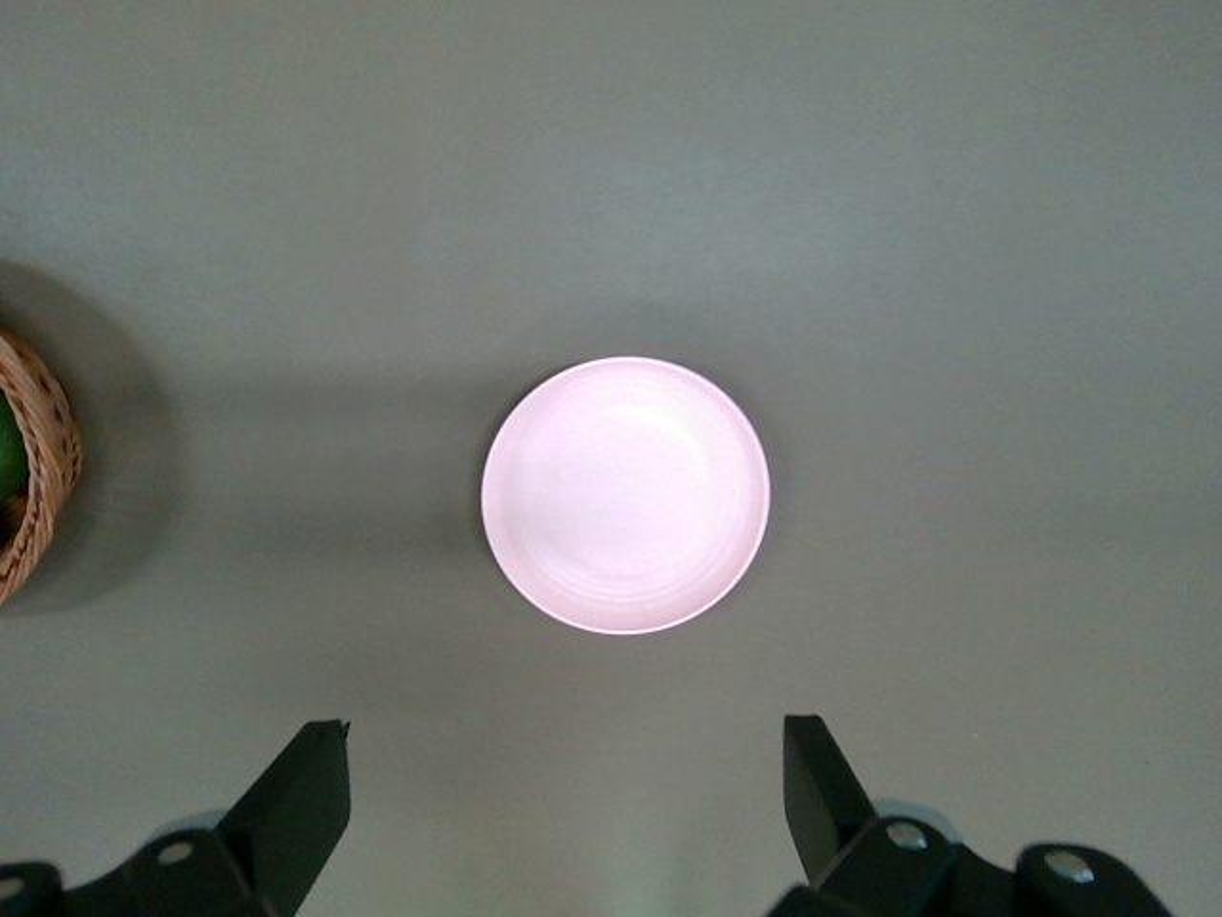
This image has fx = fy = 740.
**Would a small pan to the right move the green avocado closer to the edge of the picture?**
yes

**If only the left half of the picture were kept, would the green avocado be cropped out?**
no

